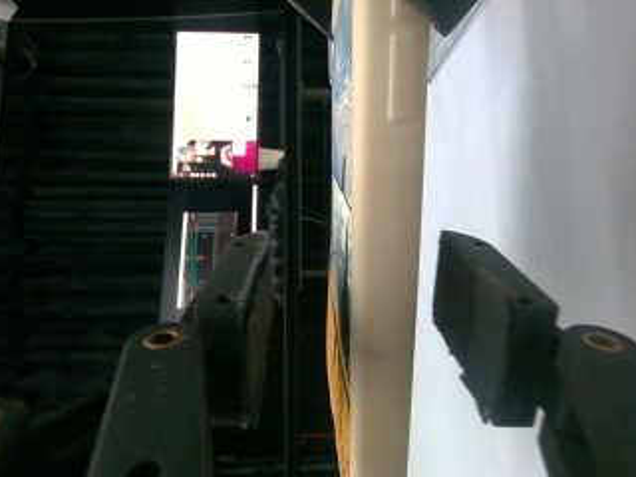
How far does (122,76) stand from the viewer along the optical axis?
212.8 cm

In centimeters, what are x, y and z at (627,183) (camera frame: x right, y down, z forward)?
(10.4, -1.8, 14.4)

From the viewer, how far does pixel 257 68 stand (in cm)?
184.6

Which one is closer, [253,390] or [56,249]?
[253,390]

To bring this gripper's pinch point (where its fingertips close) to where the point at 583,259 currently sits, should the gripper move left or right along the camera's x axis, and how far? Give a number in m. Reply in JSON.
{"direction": "right", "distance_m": 0.092}

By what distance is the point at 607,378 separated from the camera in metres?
0.060

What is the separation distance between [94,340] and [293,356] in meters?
1.197

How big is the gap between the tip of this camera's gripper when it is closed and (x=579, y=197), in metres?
0.108

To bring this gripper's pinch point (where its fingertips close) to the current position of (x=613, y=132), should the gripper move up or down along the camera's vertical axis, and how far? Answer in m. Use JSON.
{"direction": "up", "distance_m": 0.045}

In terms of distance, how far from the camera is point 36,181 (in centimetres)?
205.8

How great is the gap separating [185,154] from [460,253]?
6.046 ft

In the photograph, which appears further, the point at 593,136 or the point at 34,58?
the point at 34,58

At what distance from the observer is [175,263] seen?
1.735 meters

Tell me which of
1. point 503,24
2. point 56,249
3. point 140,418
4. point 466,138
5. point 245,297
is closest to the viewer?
point 140,418

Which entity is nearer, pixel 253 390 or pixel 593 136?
pixel 253 390

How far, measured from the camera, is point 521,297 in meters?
0.074

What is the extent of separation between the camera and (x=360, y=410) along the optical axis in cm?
8.2

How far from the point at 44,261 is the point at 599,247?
2.306m

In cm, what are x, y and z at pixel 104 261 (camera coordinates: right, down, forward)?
(-99.1, 10.6, 199.6)

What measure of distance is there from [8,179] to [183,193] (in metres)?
0.980

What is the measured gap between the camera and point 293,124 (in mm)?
1373

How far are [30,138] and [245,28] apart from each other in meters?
1.183

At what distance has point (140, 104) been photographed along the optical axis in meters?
2.106

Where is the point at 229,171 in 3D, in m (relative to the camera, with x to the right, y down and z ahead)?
(-0.365, -0.275, 1.783)

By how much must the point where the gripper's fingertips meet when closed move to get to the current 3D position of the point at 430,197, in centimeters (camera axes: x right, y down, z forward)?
(7.3, -3.8, 20.6)

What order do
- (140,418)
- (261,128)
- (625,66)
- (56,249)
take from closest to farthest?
1. (140,418)
2. (625,66)
3. (261,128)
4. (56,249)

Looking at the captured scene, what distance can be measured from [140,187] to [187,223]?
0.458 meters
